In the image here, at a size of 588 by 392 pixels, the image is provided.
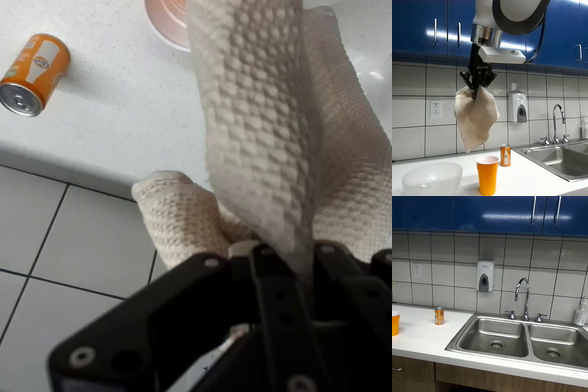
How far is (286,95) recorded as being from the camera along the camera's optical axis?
0.132 meters

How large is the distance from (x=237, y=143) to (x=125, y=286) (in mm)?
643

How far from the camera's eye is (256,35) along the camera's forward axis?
13.2 cm

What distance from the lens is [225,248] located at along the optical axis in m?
0.157

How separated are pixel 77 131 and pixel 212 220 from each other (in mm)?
572

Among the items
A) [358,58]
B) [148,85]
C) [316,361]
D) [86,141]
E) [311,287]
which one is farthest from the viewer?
[86,141]

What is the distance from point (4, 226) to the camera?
2.419ft

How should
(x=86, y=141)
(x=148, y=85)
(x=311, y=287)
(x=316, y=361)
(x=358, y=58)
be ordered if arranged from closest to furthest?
(x=316, y=361) → (x=311, y=287) → (x=358, y=58) → (x=148, y=85) → (x=86, y=141)

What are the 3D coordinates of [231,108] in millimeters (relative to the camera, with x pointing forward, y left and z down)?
(131, -12, -29)

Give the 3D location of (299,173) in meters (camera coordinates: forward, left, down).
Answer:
(0.130, -0.034, -0.007)

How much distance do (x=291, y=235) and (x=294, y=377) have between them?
6.2cm

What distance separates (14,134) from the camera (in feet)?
2.377

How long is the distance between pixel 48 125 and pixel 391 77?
1.749 feet

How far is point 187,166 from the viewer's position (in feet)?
2.315

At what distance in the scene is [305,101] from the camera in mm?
136

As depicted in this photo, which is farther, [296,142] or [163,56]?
[163,56]

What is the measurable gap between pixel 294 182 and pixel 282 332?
0.058m

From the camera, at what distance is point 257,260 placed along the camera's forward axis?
124mm

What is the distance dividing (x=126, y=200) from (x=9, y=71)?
15.07 inches

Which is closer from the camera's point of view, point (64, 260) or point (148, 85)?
point (148, 85)

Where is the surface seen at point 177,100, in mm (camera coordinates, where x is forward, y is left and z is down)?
(589, 28, -141)

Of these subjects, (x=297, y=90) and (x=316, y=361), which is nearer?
(x=316, y=361)

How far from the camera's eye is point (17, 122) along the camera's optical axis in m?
0.695
